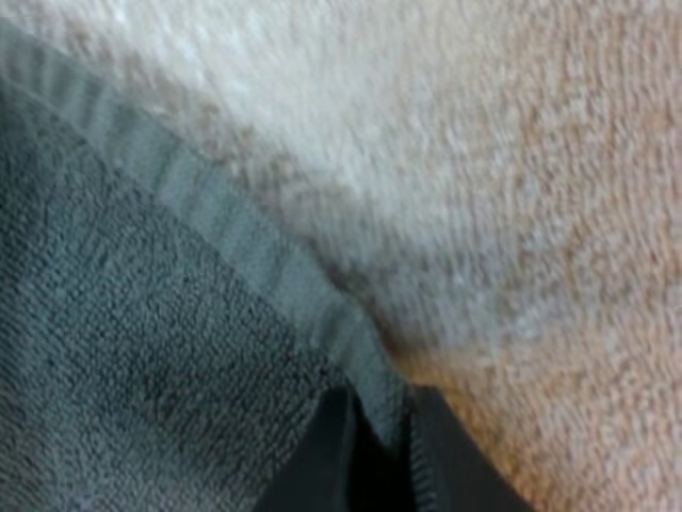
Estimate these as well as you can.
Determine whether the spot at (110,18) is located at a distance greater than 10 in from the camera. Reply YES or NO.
NO
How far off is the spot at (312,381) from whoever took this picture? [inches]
5.3 in
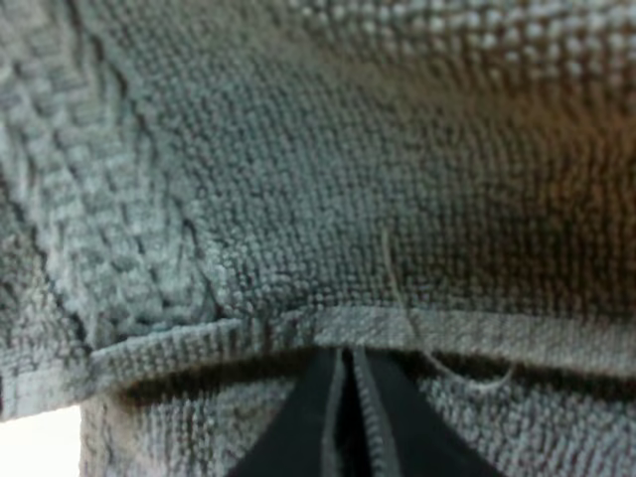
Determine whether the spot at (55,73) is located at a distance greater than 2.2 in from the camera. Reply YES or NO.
YES
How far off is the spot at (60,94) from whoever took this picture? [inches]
5.4 in
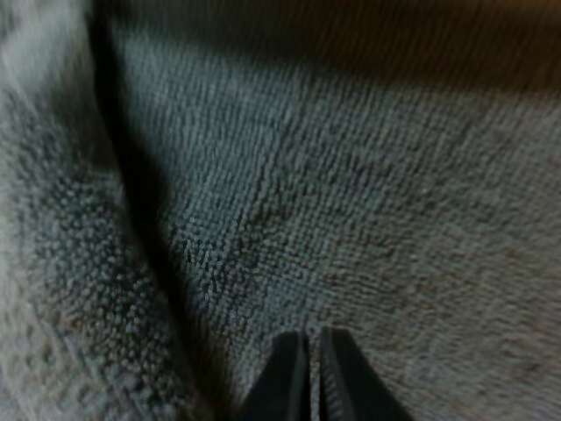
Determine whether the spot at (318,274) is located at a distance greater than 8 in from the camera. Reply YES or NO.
NO
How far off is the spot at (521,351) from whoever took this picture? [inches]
5.9 in
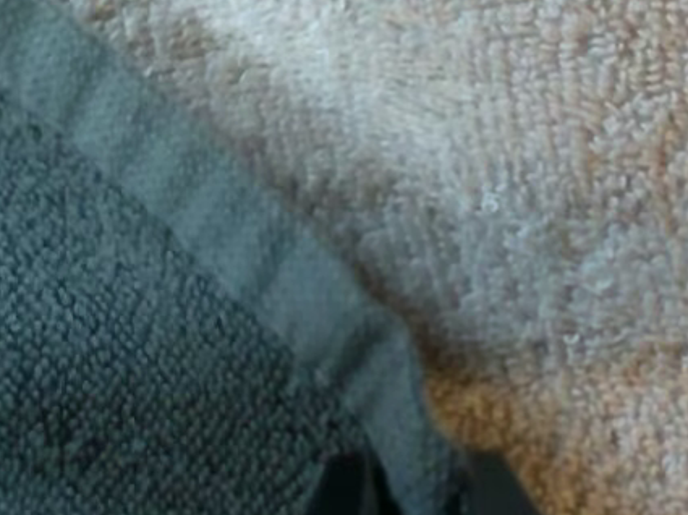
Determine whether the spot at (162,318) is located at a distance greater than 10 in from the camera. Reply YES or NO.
NO
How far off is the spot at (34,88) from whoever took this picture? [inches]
5.5 in
